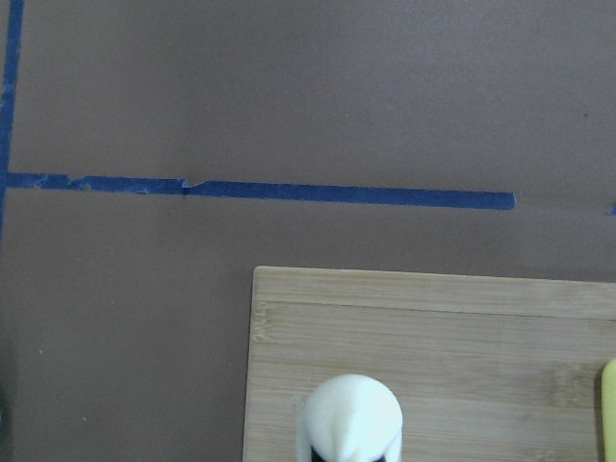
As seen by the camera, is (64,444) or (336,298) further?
(64,444)

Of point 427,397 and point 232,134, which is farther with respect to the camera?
point 232,134

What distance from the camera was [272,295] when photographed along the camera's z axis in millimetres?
253

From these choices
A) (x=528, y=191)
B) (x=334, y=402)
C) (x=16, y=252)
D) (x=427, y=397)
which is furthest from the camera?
(x=16, y=252)

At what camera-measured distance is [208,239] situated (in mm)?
276

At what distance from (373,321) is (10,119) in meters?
0.270

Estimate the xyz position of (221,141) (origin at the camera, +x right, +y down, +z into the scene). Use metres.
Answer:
(-0.055, -0.056, 0.280)

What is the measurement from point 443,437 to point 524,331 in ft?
0.233

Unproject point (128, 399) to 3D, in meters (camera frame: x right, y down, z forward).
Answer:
(-0.111, 0.105, 0.273)

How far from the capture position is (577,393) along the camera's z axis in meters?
0.232

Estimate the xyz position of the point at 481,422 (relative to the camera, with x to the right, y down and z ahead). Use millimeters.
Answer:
(92, 102, 236)

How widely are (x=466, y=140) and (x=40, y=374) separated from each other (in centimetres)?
30.1

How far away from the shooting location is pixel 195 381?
0.884 feet

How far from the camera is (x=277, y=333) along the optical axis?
0.250 meters

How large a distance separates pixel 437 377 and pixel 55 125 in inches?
11.14

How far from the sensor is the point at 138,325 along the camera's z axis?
0.276 meters

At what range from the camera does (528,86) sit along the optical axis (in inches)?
10.40

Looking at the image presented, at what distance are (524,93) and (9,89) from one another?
1.084 ft

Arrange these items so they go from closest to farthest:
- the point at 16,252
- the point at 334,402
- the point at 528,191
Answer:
the point at 334,402 < the point at 528,191 < the point at 16,252

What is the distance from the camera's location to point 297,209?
27.2 centimetres

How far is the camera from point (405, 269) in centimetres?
26.3

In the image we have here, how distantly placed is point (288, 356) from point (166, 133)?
15.8 cm
